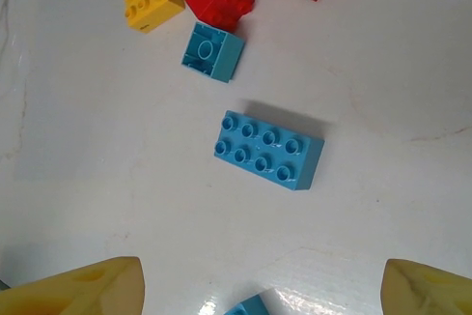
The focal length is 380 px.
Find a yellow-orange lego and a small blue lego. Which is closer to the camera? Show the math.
Yellow-orange lego: at (153, 1), depth ≈ 29.3 cm
Small blue lego: at (213, 49), depth ≈ 25.3 cm
Comparison: 25.3 < 29.3
Answer: small blue lego
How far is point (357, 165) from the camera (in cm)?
21.4
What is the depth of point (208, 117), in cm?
27.9
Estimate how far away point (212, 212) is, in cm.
26.9
